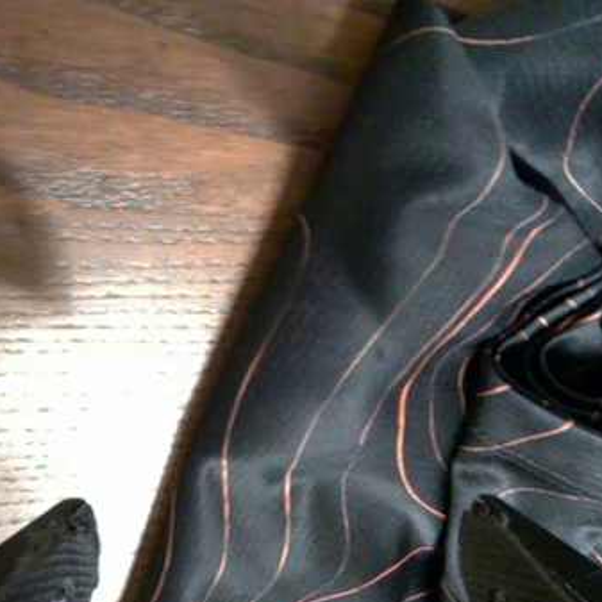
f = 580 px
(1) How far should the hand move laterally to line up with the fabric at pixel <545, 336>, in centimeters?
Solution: Maybe 6.9 centimeters right.
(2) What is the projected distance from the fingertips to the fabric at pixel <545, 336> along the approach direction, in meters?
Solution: About 0.062 meters.
